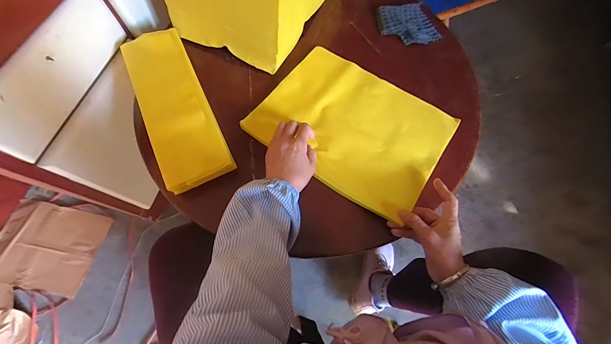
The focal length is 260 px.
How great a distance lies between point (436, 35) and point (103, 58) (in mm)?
753

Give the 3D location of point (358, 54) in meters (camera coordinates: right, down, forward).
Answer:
(0.129, -0.286, 0.640)

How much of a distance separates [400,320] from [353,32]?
886 mm

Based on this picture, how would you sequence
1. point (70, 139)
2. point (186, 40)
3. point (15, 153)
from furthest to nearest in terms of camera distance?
point (186, 40), point (70, 139), point (15, 153)

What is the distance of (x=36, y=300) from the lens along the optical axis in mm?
847

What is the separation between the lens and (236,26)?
508 mm

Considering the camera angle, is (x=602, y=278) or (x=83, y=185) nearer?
(x=83, y=185)

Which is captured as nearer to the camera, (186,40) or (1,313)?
(186,40)

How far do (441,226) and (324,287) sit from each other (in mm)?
599

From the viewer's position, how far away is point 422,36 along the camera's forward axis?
61.8 centimetres

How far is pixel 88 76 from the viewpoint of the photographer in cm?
53.5

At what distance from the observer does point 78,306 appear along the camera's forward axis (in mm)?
856

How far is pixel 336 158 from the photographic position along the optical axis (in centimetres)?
50.4

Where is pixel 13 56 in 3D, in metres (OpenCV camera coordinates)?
(-0.462, -0.183, 0.416)

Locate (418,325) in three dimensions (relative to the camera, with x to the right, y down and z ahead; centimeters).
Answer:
(15.1, 20.5, 35.2)

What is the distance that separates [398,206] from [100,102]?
656mm

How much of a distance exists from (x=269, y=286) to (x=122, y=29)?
64.5 cm

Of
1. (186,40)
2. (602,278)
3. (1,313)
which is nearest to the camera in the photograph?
(186,40)

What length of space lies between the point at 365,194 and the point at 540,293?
26.6 cm

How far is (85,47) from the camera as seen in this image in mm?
513

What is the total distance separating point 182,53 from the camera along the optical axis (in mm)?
554

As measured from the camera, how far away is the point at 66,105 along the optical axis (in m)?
0.51

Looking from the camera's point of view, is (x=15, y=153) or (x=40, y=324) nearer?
(x=15, y=153)
